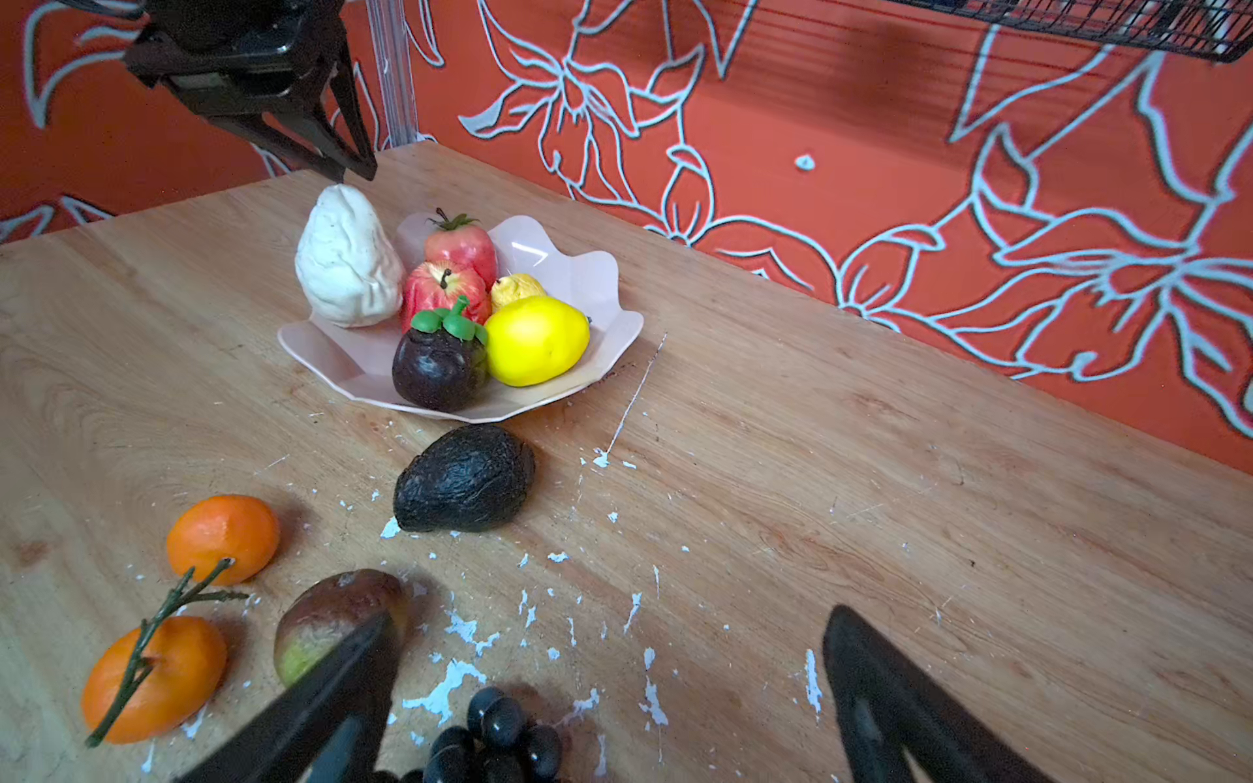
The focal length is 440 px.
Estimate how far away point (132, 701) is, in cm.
17.9
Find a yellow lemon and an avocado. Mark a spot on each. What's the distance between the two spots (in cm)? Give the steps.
Yellow lemon: pixel (537, 330), depth ≈ 31.7 cm
Avocado: pixel (463, 485), depth ≈ 24.2 cm
Offset across the image ≈ 9.2 cm
Depth offset = 31.7 − 24.2 = 7.5 cm
Total distance = √(offset across the image² + depth offset²) = √(9.2² + 7.5²) = 11.9 cm
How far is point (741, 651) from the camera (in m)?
0.248
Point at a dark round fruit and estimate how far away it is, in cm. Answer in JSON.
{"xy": [502, 716], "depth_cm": 17.8}
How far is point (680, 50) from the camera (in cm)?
50.3
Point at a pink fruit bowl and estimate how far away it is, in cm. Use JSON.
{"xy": [346, 357], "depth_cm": 31.4}
